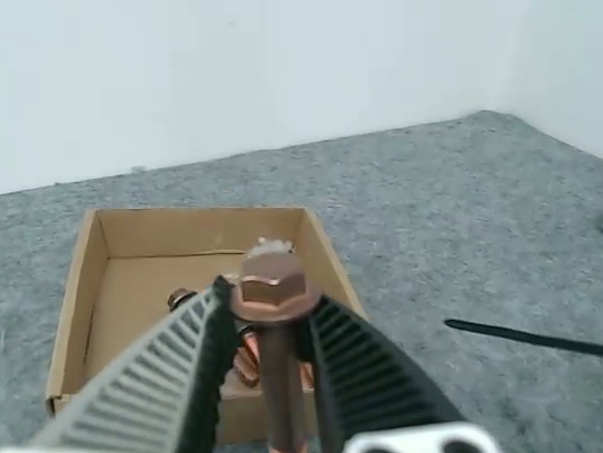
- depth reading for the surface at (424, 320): 33.5 centimeters
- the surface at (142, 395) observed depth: 8.5 centimeters
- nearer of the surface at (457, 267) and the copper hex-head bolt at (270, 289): the copper hex-head bolt at (270, 289)
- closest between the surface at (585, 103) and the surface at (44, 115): the surface at (44, 115)
